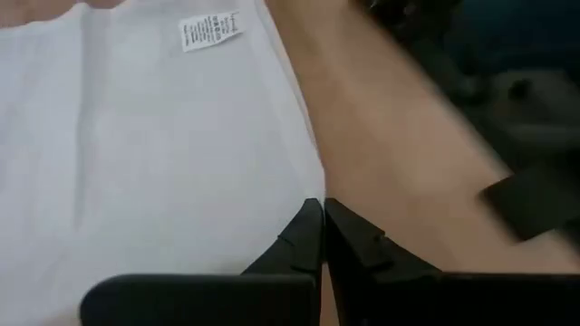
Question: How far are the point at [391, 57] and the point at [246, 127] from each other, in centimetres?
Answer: Roughly 10.2 centimetres.

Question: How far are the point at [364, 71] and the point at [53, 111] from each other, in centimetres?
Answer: Roughly 18.9 centimetres.

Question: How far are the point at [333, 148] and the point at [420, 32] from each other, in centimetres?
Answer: Roughly 10.5 centimetres.

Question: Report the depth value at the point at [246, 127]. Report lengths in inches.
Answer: It's about 6.2 inches away.

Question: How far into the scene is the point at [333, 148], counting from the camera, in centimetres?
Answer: 15.4 centimetres, roughly.

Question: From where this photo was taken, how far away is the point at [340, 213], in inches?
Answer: The point at [340, 213] sits about 3.6 inches away.

